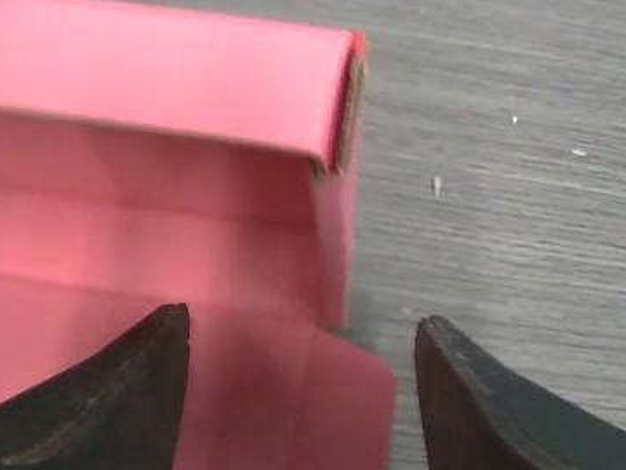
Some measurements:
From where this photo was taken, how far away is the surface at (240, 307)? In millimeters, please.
around 178 mm
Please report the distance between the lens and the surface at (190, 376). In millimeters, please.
around 172 mm
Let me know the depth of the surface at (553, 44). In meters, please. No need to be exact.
around 0.22 m
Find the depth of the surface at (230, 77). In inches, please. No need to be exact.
around 4 in
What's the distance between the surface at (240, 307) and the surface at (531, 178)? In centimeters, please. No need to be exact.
around 9 cm
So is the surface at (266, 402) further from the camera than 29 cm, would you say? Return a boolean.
false
